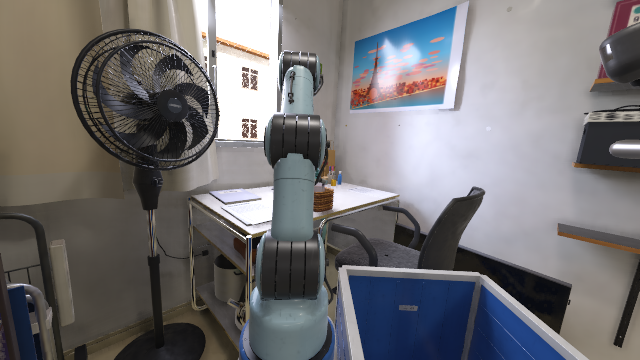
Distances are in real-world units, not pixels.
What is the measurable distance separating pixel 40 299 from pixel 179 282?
71.0 cm

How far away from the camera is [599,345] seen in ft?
3.56

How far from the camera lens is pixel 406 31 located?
159.0cm

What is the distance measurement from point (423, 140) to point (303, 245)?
4.636 ft

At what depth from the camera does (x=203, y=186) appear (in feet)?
4.55

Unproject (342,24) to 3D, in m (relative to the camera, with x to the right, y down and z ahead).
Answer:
(0.190, -1.313, 1.964)

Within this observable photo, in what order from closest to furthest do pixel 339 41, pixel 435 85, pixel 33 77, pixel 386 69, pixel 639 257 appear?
pixel 33 77, pixel 639 257, pixel 435 85, pixel 386 69, pixel 339 41

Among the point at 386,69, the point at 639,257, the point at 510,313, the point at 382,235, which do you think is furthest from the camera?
the point at 382,235

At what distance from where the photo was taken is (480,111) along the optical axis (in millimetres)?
1336

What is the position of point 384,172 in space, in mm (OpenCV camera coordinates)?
(499, -58, 1799)

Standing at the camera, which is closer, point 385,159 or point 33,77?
point 33,77

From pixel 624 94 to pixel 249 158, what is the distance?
186.5 cm

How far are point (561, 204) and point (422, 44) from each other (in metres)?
1.19

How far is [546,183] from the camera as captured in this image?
1.17m

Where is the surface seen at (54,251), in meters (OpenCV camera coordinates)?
(-0.955, 0.257, 0.837)

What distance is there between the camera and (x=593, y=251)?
107.5cm

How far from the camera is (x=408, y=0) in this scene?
61.73 inches

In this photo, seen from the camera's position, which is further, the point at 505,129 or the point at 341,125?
the point at 341,125

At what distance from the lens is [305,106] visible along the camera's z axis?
484 millimetres

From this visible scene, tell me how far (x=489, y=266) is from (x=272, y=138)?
1.35m

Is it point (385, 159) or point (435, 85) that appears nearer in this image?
point (435, 85)

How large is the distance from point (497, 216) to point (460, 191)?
228 millimetres

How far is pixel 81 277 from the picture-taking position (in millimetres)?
1070
